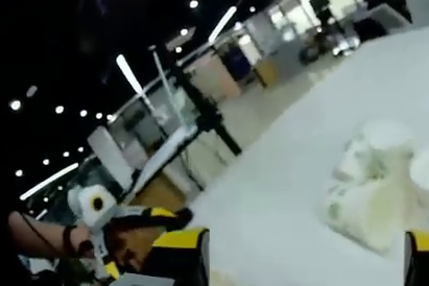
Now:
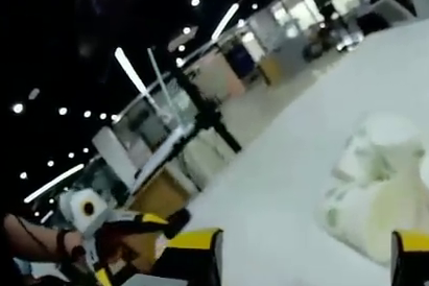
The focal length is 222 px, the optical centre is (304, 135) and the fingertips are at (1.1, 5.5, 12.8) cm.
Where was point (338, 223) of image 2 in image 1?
[339, 216]
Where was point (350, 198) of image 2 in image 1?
[350, 195]
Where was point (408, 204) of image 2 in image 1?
[400, 199]
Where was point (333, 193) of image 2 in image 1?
[334, 190]
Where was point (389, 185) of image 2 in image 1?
[384, 183]
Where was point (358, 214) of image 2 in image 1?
[357, 209]
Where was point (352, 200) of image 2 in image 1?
[352, 197]
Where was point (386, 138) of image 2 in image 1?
[384, 142]
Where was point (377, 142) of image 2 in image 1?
[375, 146]
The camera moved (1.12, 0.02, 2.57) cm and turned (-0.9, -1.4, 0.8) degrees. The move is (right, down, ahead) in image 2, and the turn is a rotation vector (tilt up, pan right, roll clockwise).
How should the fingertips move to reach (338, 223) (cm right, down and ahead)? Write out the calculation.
Match in image 1: (339, 216)
Lens distortion: small
With the camera's turn undone = (339, 216) rotated by (0.9, 1.4, -0.8) degrees = (345, 212)
Shift in y = 212 − 223 = -11 px
Pixels from centre = 212 − 135 = 77 px
Depth = (focal length × move down − pixels from centre × move ahead) / shift = (222 × 0.02 − 77 × 2.57) / (-11) = (4.44 − 197.89) / (-11) = -193.45 / (-11) = 17.6 cm
Right of the camera ≈ 2.8 cm
Down from the camera ≈ 7.4 cm
Offset = (right, down, depth) − fingertips = (2.8, 7.4, 17.6) − (1.1, 5.5, 12.8) = (1.7, 1.9, 4.8) cm
Would the fingertips close on that exact spot? no
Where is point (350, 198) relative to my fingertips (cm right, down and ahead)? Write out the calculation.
Match in image 1: (350, 195)
Lens distortion: small
With the camera's turn undone = (350, 195) rotated by (0.9, 1.4, -0.8) degrees = (356, 191)
Shift in y = 191 − 198 = -7 px, too small to triangulate
Depth by eye ≈ 17.9 cm
Right of the camera ≈ 3.8 cm
Down from the camera ≈ 5.4 cm
Offset = (right, down, depth) − fingertips = (3.8, 5.4, 17.9) − (1.1, 5.5, 12.8) = (2.7, -0.1, 5.1) cm
Would the fingertips close on that exact spot? no
